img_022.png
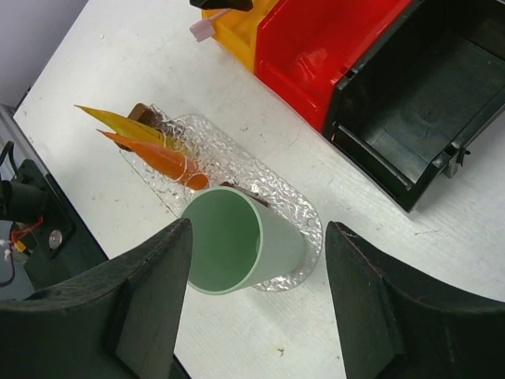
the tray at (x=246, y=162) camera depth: 454mm
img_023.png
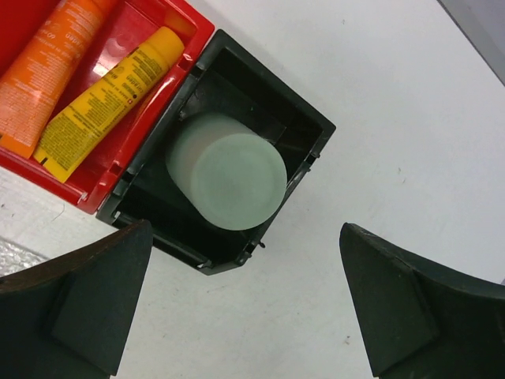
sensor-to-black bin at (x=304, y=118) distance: 255mm
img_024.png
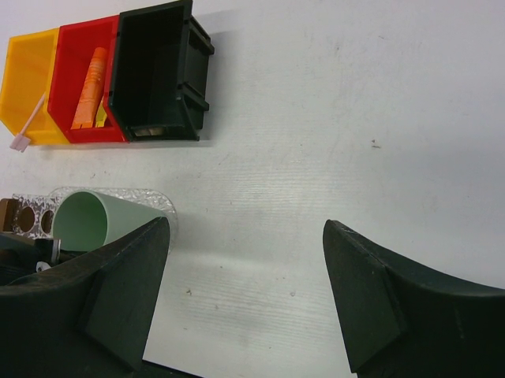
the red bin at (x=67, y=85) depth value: 486mm
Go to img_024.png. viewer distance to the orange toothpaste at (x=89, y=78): 502mm
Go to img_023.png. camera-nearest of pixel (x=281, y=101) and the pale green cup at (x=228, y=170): The pale green cup at (x=228, y=170)
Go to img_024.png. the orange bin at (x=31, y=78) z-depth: 539mm
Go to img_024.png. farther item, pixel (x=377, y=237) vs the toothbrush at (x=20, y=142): The toothbrush at (x=20, y=142)
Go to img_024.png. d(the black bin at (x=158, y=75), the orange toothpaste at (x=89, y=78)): 115mm
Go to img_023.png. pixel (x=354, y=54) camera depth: 326mm
